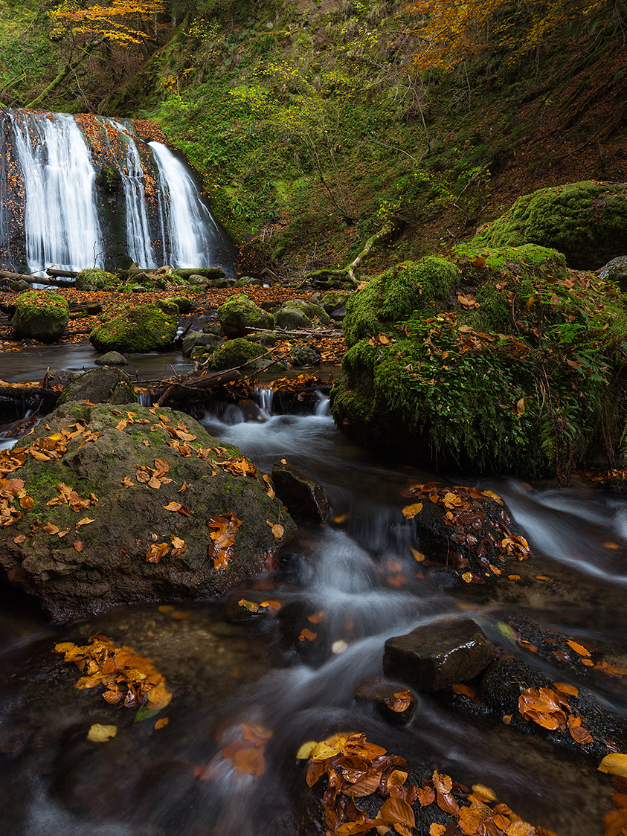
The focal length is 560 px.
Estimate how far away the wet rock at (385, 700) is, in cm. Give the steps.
Edges: (361, 679), (413, 714)
Actual span ≈ 27.3 cm
Apparent span = sqrt((413 - 361)^2 + (714 - 679)^2) = 63 px
Depth = focal length * actual span / apparent span = 560 * 27.3 / 63 = 242.7 cm
